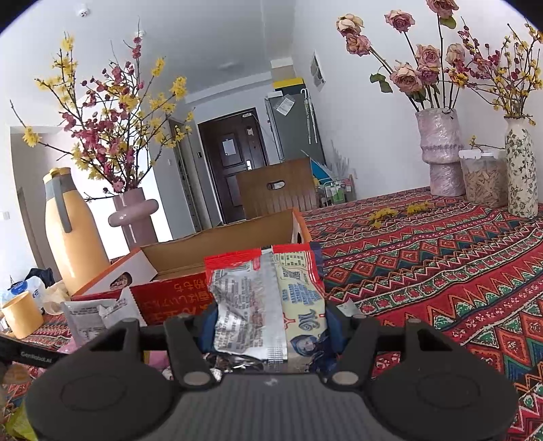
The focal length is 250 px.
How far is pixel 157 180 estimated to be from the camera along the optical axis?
271.4 cm

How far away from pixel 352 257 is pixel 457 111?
0.583 meters

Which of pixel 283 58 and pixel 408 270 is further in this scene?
pixel 283 58

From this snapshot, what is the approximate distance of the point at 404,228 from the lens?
0.406 meters

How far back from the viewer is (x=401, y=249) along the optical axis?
33.6cm

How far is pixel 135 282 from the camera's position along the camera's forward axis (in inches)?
16.20

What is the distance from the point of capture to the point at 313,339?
10.4cm

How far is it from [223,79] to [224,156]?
1.515 meters

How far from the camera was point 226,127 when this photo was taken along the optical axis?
4374mm

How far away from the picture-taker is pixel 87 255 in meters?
0.457

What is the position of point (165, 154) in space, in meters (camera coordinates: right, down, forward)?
(-1.431, -1.207, 3.012)

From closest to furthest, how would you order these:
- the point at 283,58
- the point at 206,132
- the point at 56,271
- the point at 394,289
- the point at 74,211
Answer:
the point at 394,289
the point at 74,211
the point at 56,271
the point at 283,58
the point at 206,132

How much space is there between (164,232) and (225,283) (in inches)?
117.04

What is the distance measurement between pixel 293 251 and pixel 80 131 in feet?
1.756

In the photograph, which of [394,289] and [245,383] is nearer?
[245,383]

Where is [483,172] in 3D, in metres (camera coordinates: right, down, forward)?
(0.440, -0.152, 0.370)

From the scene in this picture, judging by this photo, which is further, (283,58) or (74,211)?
(283,58)

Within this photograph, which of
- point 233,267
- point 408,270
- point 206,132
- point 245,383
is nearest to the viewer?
point 245,383

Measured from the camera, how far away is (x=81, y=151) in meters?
0.411

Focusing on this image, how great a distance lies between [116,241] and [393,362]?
10.541ft

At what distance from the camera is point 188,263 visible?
0.479 metres

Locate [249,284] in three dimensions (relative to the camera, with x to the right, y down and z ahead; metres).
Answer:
(-0.011, 0.019, 0.121)

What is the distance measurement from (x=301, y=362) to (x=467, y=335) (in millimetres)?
156
